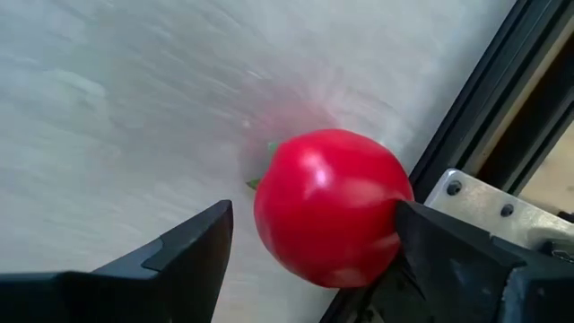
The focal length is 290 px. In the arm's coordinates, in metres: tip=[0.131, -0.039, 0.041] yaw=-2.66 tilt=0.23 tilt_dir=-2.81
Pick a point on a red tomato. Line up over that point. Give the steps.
Red tomato: pixel (331, 206)
Spot straight below the gripper: (319, 212)
Error right in the image ~ 0.004 m
Error up in the image ~ 0.001 m
Image right, in the arm's axes = (cos(yaw), sin(yaw)) = (cos(-2.66), sin(-2.66)) = (-0.886, -0.463)
Image up, in the arm's axes = (-sin(yaw), cos(yaw)) = (0.463, -0.886)
Move = error right * image right + error up * image up = 0.004 * (-0.886, -0.463) + 0.001 * (0.463, -0.886) = (-0.003, -0.003) m
Target = tip + move = (0.131, -0.039) + (-0.003, -0.003) = (0.128, -0.042) m
Distance to move = sqrt((-0.003)**2 + (-0.003)**2) = 0.004 m
Lined up to begin with (within 0.02 m)? 0.004 < 0.02, so yes
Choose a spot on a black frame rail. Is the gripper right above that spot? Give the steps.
Black frame rail: pixel (502, 99)
Spot straight below the gripper: (319, 212)
Error right in the image ~ 0.125 m
Error up in the image ~ 0.028 m
Image right, in the arm's axes = (cos(yaw), sin(yaw)) = (cos(-2.66), sin(-2.66)) = (-0.886, -0.463)
Image up, in the arm's axes = (-sin(yaw), cos(yaw)) = (0.463, -0.886)
Move = error right * image right + error up * image up = 0.125 * (-0.886, -0.463) + 0.028 * (0.463, -0.886) = (-0.098, -0.083) m
Target = tip + move = (0.131, -0.039) + (-0.098, -0.083) = (0.033, -0.122) m
Distance to move = sqrt((-0.098)**2 + (-0.083)**2) = 0.128 m
Lined up (within 0.02 m)? 0.128 >= 0.02, so no
